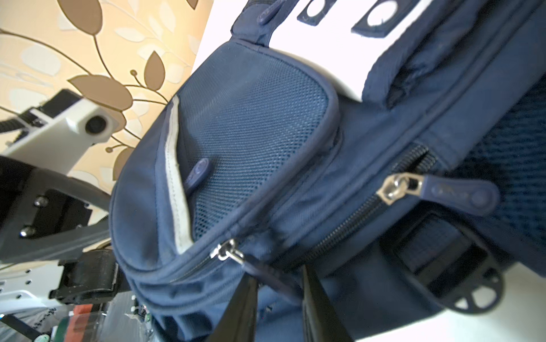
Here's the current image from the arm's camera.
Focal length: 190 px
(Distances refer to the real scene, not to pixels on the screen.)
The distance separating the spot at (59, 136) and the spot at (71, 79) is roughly 0.509 m.
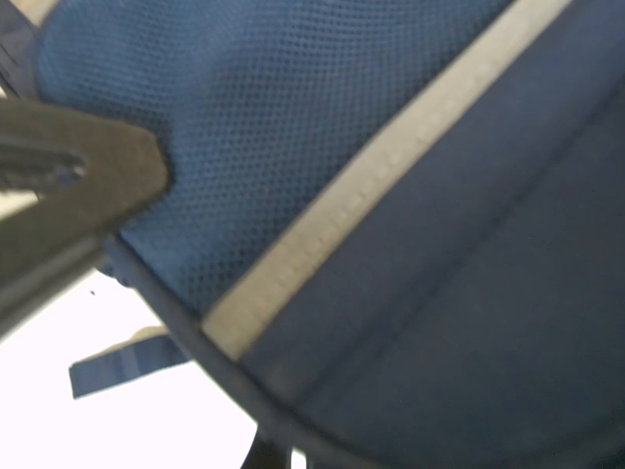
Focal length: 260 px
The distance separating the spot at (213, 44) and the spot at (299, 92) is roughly 0.028 m.
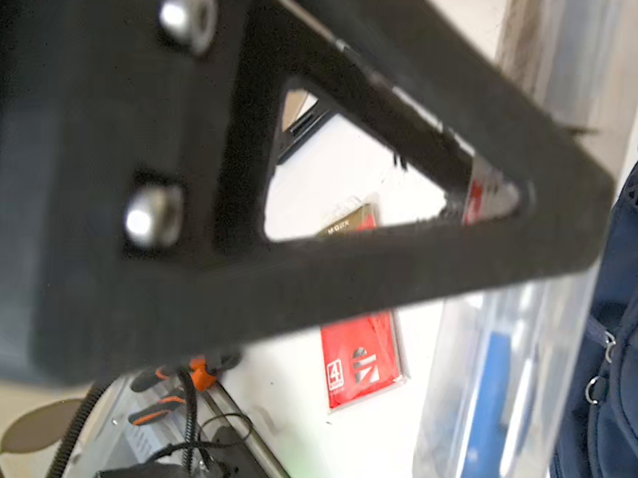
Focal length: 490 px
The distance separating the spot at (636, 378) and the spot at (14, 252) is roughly 0.211 m.
